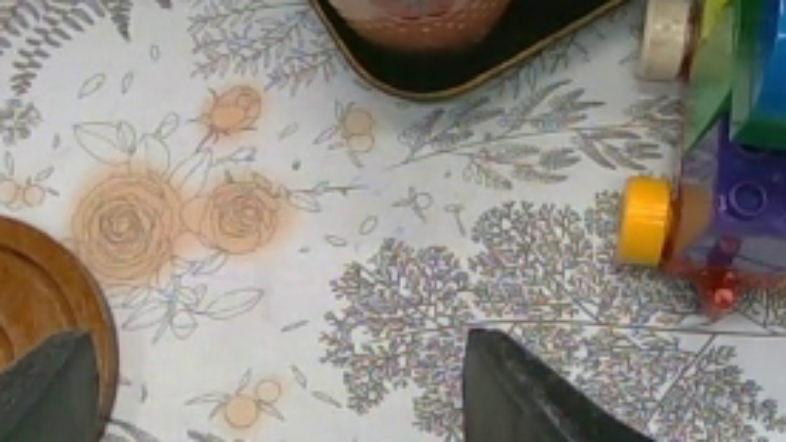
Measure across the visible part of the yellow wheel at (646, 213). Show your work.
Real span ≈ 2.6 cm
Opposite edges: (639, 265), (651, 181)
Span in pixels = √((651 − 639)² + (265 − 181)²) = 85 px
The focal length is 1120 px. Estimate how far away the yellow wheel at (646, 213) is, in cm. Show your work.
Distance = focal length × real span / span in pixels = 1120 × 2.6 / 85 = 34.3 cm
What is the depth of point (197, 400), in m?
0.369
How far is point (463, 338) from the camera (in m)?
0.360
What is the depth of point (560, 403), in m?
0.113
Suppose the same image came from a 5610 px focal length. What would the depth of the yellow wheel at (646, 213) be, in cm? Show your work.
Distance = focal length × real span / span in pixels = 5610 × 2.6 / 85 = 171.6 cm
